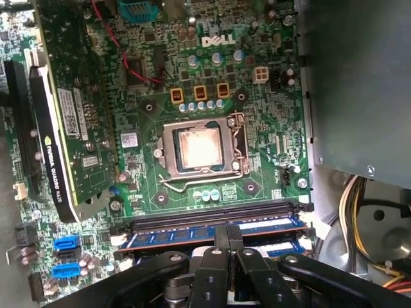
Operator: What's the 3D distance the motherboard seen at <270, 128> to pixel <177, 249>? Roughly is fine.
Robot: roughly 12 cm
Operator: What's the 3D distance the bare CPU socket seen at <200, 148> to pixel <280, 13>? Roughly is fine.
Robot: roughly 12 cm
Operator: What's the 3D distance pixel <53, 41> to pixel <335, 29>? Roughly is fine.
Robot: roughly 17 cm
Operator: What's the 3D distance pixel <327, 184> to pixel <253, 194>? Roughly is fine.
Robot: roughly 7 cm
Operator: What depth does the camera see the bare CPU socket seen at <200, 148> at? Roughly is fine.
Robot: roughly 20 cm
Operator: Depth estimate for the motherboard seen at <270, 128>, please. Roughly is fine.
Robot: roughly 21 cm
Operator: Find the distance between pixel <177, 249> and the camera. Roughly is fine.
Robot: roughly 19 cm
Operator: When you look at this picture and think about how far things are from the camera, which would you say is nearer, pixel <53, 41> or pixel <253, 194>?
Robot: pixel <53, 41>
